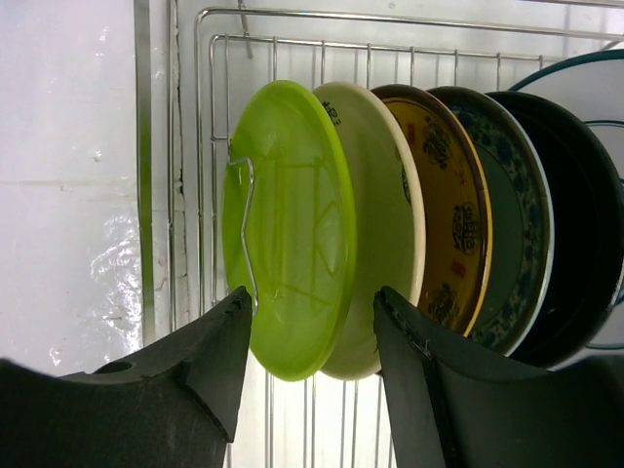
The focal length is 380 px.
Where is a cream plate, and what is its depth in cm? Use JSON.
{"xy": [385, 195], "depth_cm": 15.9}
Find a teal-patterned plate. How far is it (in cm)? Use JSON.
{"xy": [507, 224], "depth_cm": 16.8}
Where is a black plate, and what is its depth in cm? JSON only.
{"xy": [575, 224], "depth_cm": 16.6}
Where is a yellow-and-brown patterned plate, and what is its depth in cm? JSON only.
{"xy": [444, 195], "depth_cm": 17.5}
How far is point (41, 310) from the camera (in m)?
0.265
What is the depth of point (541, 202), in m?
0.149
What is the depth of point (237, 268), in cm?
24.3
